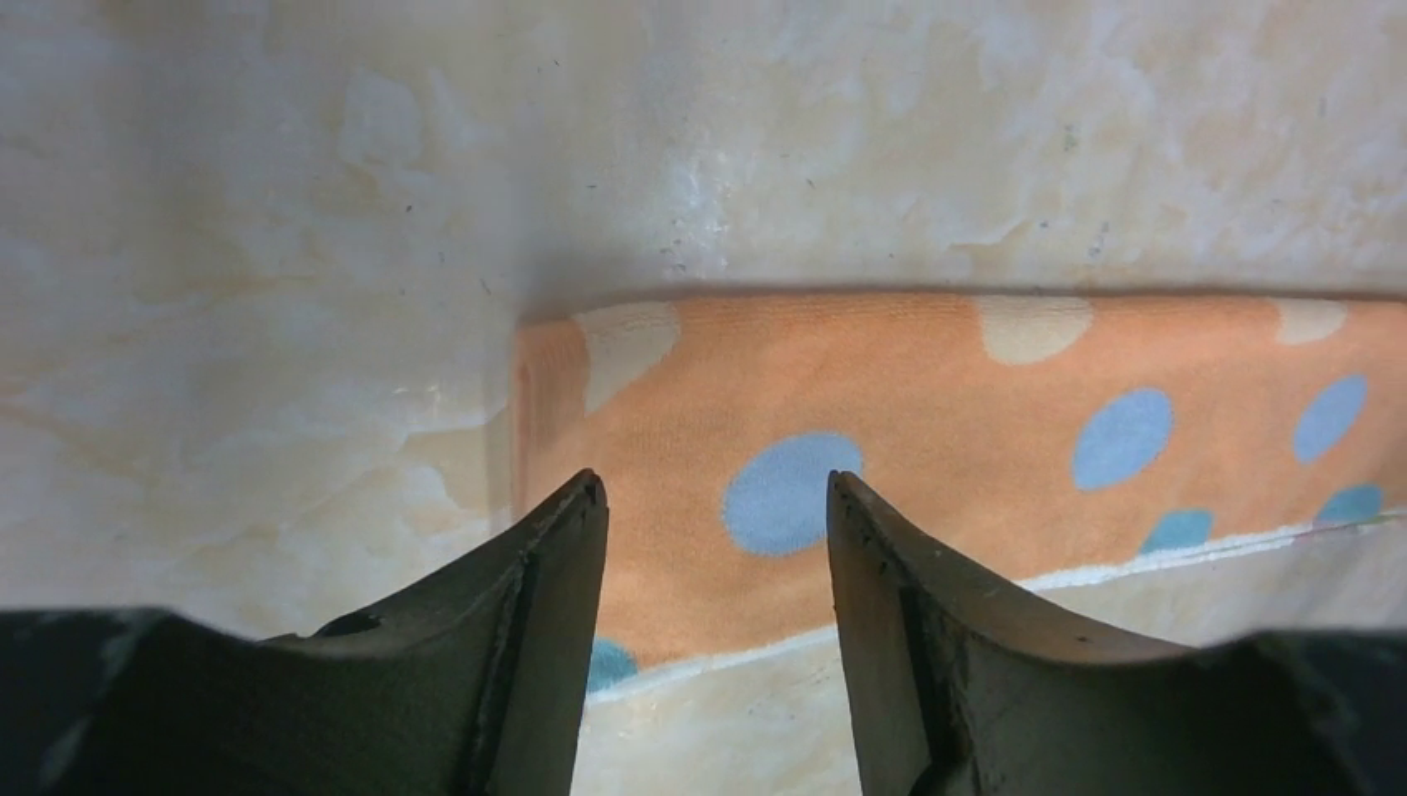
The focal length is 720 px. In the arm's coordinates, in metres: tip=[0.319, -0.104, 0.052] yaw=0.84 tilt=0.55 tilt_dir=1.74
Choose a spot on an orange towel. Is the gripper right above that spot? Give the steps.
Orange towel: pixel (1087, 431)
Where the gripper would land: (661, 412)
Error right in the image ≈ 0.159 m
Error up in the image ≈ -0.038 m
Image right, in the arm's axes = (cos(yaw), sin(yaw)) = (cos(0.84), sin(0.84)) = (0.667, 0.745)
Image up, in the arm's axes = (-sin(yaw), cos(yaw)) = (-0.745, 0.667)
Move = error right × image right + error up × image up = 0.159 × (0.667, 0.745) + (-0.038) × (-0.745, 0.667) = (0.134, 0.093) m
New position = tip + move = (0.319, -0.104) + (0.134, 0.093) = (0.453, -0.011) m
Length of the move = √(0.134² + 0.093²) = 0.163 m
Lined up (within 0.02 m)? 0.163 ≥ 0.02, so no
